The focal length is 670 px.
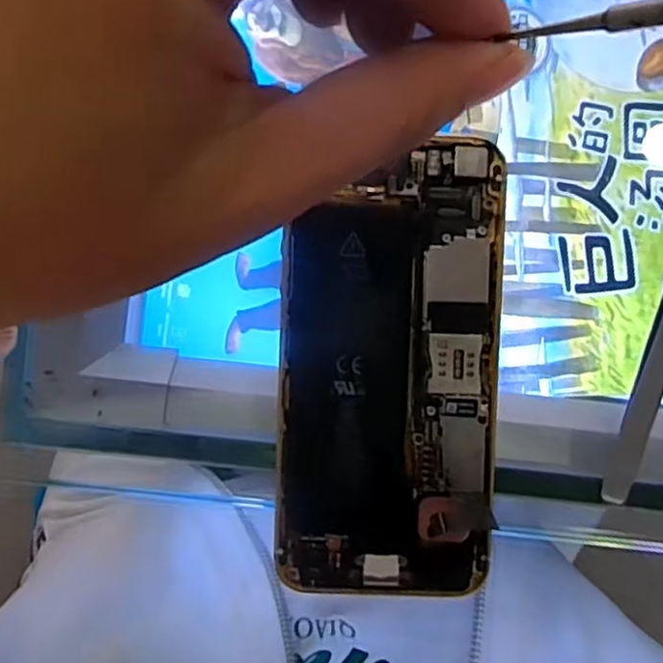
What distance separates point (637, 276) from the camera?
0.310 meters

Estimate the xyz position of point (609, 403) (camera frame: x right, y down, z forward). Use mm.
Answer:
(122, 32, 295)

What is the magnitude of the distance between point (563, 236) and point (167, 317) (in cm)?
18.2

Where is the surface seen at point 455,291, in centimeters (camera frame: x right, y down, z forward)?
(3.4, -1.1, 18.1)

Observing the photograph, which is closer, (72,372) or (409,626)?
(72,372)

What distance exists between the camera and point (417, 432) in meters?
0.182

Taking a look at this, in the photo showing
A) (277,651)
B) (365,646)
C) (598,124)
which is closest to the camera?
(277,651)

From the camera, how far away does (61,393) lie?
19.3cm

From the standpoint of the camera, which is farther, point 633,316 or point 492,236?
point 633,316

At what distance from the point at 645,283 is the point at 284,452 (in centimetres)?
20.9

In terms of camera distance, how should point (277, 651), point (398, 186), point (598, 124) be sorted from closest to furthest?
point (398, 186) < point (277, 651) < point (598, 124)

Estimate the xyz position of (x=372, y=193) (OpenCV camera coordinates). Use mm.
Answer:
(11, -38, 183)

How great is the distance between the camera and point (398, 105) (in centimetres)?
10.8

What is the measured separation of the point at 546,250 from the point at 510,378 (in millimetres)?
60

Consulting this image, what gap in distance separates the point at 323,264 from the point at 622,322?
0.186m

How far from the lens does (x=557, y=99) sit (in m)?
0.304

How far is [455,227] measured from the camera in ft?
0.592

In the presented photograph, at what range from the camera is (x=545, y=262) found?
0.303m

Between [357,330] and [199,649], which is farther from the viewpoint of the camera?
[199,649]

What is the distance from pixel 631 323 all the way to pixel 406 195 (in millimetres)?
176

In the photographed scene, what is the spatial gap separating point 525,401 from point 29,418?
200mm

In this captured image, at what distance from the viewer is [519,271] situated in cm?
30.0

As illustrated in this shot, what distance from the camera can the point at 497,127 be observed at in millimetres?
297
